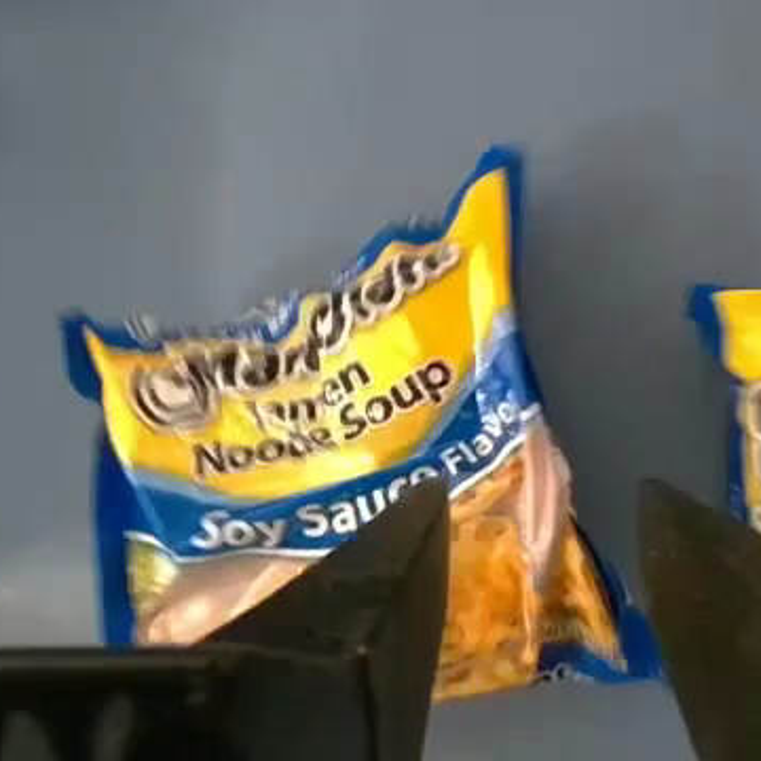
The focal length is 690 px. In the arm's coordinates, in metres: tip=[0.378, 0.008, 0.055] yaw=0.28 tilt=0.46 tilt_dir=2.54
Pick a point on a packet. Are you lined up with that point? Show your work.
Packet: pixel (290, 411)
Going straight down, the gripper lands at: (575, 483)
Error right in the picture: about -0.062 m
Error up in the picture: about 0.014 m
Picture right, in the arm's axes = (cos(yaw), sin(yaw)) = (cos(0.28), sin(0.28)) = (0.961, 0.276)
Picture up, in the arm's axes = (-sin(yaw), cos(yaw)) = (-0.276, 0.961)
Move = error right * picture right + error up * picture up = -0.062 * (0.961, 0.276) + 0.014 * (-0.276, 0.961) = (-0.063, -0.004) m
Goal = tip + move = (0.378, 0.008) + (-0.063, -0.004) = (0.315, 0.004) m
Length of the move = sqrt((-0.063)^2 + (-0.004)^2) = 0.063 m
Lined up (within 0.02 m)? 0.063 >= 0.02, so no
